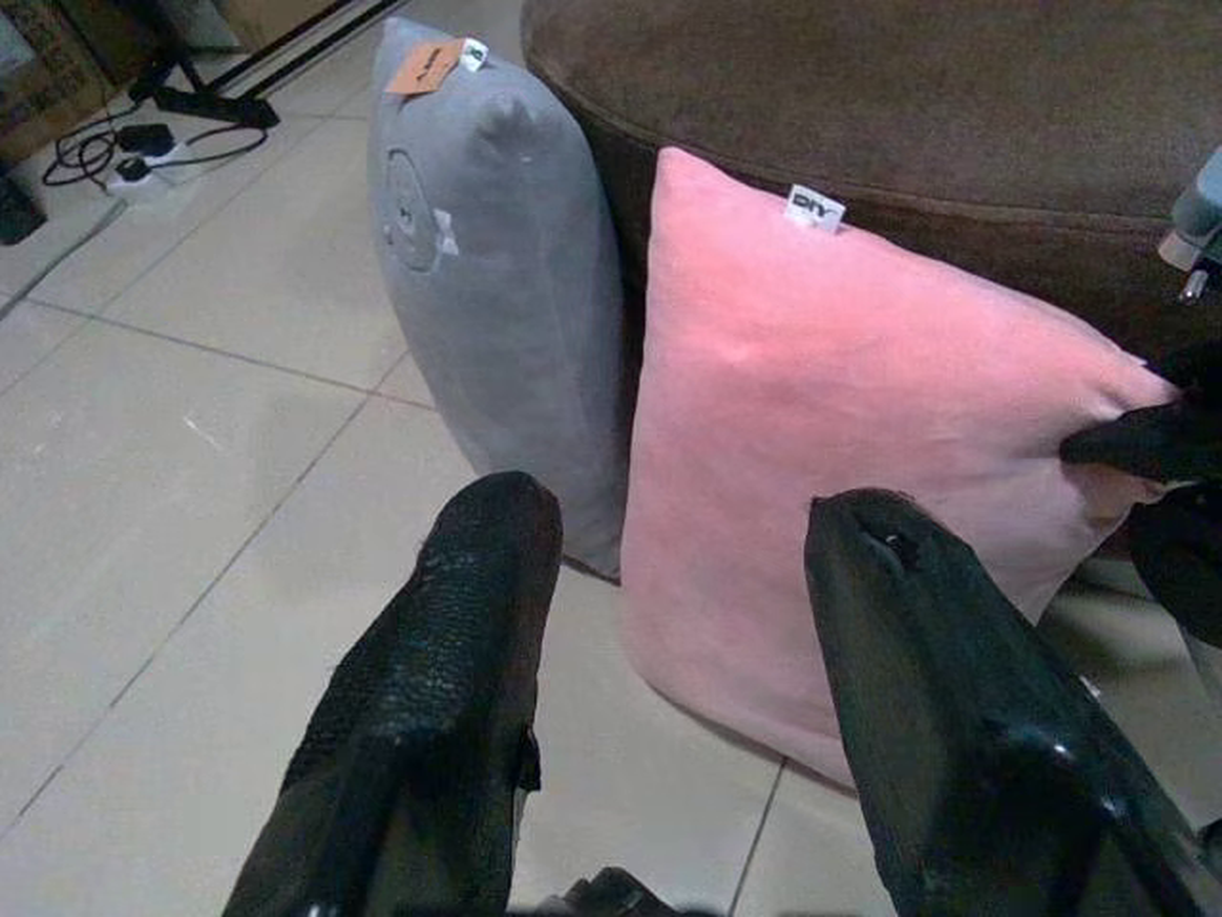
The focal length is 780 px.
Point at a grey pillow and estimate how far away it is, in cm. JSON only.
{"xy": [493, 237], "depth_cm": 45.4}
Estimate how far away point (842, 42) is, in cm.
39.0
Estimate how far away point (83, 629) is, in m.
0.799
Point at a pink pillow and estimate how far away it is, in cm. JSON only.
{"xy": [821, 363], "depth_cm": 34.7}
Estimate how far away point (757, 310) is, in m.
0.365
